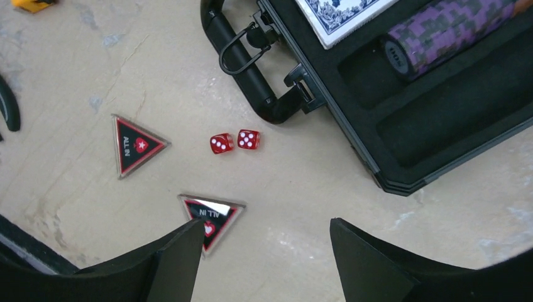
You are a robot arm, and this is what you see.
What's the approach distance from the fingertips to the handle located at column 258, row 94? (in meters) Answer: ~0.131 m
